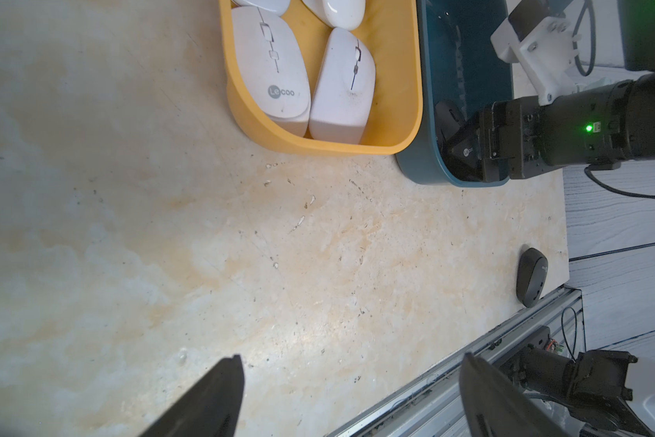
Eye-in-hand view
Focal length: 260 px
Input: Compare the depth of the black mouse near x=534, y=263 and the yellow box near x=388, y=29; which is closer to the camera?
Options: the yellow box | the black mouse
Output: the yellow box
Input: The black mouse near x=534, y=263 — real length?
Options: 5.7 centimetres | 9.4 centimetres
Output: 9.4 centimetres
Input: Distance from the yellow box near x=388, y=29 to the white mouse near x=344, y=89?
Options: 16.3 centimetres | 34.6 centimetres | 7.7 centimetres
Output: 7.7 centimetres
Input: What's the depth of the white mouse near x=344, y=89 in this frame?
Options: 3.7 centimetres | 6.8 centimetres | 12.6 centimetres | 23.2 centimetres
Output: 23.2 centimetres
